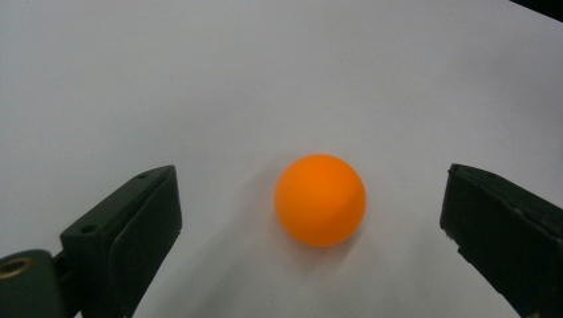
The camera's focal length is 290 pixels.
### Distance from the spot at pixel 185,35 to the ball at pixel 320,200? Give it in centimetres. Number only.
17.0

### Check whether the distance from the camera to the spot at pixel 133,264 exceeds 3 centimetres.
Yes

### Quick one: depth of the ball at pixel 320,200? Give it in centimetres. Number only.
11.0

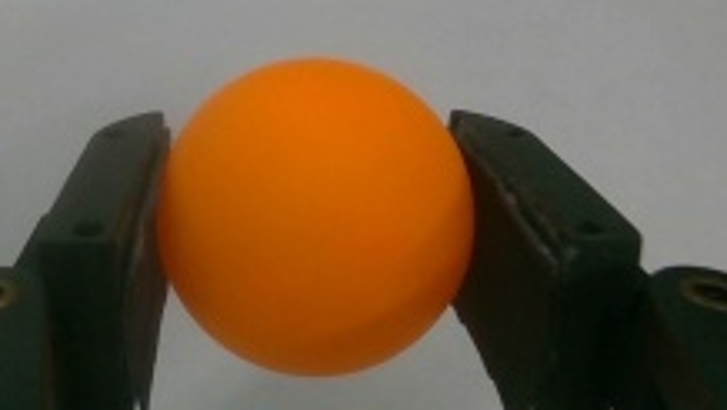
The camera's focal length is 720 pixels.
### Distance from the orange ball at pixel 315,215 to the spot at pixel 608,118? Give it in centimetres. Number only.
20.5

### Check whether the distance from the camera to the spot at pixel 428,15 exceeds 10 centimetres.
Yes

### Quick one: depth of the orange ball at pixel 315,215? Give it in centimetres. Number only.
7.1

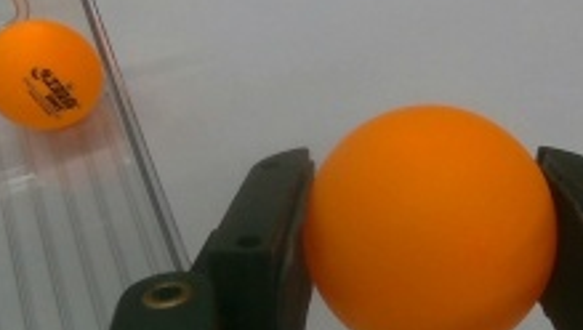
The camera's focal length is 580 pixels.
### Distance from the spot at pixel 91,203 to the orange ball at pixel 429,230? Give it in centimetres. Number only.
17.6

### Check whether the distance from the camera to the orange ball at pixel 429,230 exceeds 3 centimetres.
Yes

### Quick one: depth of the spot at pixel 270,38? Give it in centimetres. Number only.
27.1

